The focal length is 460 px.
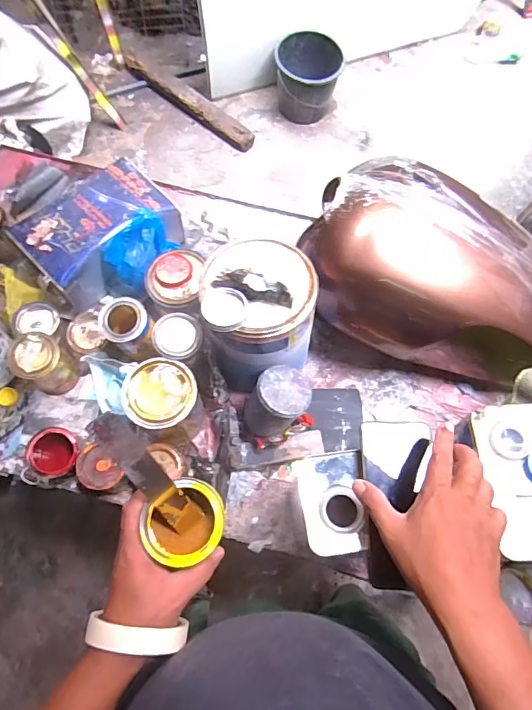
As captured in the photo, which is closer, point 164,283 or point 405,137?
point 164,283

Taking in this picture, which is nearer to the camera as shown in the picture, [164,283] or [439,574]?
[439,574]

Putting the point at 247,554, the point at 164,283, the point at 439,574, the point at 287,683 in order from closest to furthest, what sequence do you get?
1. the point at 287,683
2. the point at 439,574
3. the point at 164,283
4. the point at 247,554

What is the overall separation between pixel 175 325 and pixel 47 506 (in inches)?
38.42

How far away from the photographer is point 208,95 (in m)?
1.999

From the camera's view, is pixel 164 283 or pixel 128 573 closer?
pixel 128 573

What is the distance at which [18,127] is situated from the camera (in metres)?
1.587

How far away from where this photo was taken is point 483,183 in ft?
6.036

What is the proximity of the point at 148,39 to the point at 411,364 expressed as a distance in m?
2.088

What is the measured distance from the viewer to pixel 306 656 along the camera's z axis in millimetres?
332

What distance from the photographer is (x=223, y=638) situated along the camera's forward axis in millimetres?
370

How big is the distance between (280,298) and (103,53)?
2215mm

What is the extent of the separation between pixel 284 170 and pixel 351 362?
4.224 ft

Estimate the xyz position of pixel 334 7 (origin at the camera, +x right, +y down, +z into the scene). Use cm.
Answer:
(29.8, -150.9, 200.0)

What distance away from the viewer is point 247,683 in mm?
309

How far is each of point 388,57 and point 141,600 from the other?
248.2 cm

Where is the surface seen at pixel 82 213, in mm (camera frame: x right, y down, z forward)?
(-310, -240, 779)

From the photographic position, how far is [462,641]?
353mm

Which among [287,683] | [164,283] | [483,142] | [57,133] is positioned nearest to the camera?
[287,683]

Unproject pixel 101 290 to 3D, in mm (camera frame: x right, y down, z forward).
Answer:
(-300, -117, 838)

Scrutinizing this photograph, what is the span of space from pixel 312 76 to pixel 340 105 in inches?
11.19

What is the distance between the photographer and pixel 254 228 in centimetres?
91.2

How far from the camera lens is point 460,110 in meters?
2.096
